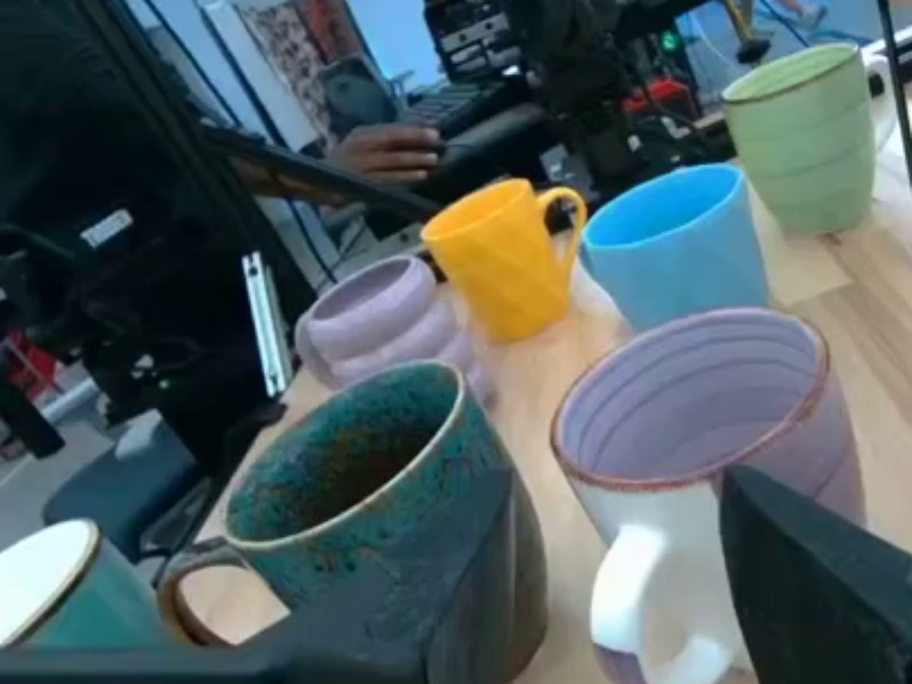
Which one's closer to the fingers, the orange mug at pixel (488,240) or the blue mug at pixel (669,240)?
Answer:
Of the two candidates, the orange mug at pixel (488,240) and the blue mug at pixel (669,240), the one nearest the TCP is the blue mug.
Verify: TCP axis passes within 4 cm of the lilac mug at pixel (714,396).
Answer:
Nope.
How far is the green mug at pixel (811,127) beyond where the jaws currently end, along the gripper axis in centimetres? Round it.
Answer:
Moving straight along its axis, the tool tip reaches the level of the green mug at pixel (811,127) after 37 cm.
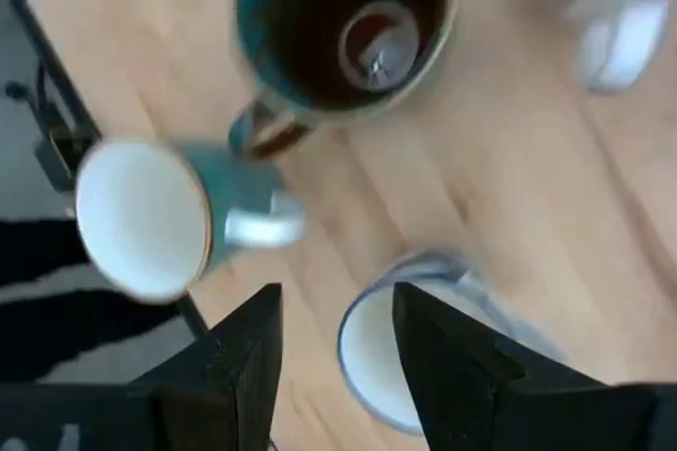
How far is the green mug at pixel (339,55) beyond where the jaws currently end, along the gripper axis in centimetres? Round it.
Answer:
Moving straight along its axis, the tool tip reaches the level of the green mug at pixel (339,55) after 20 cm.
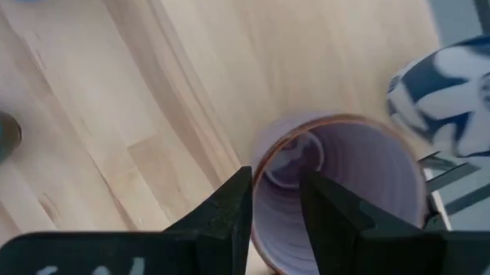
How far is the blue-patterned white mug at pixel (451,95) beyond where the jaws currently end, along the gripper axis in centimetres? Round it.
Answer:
Moving straight along its axis, the tool tip reaches the level of the blue-patterned white mug at pixel (451,95) after 5 cm.
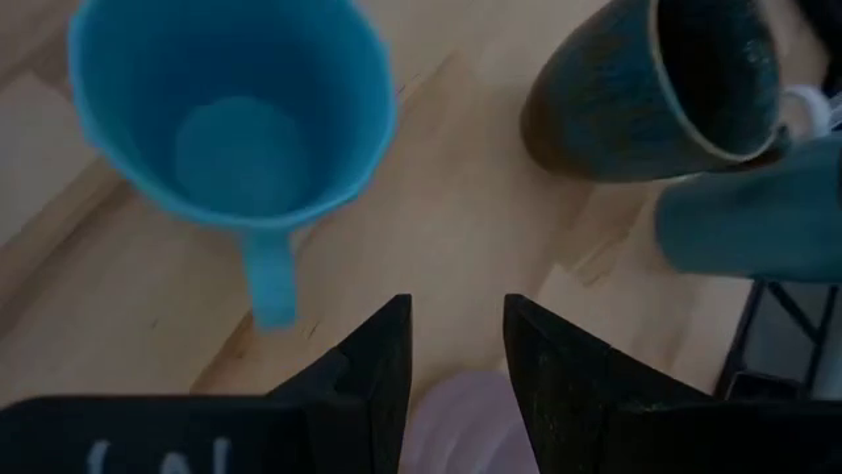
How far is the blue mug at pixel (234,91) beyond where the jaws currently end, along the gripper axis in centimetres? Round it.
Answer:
Moving straight along its axis, the tool tip reaches the level of the blue mug at pixel (234,91) after 12 cm.
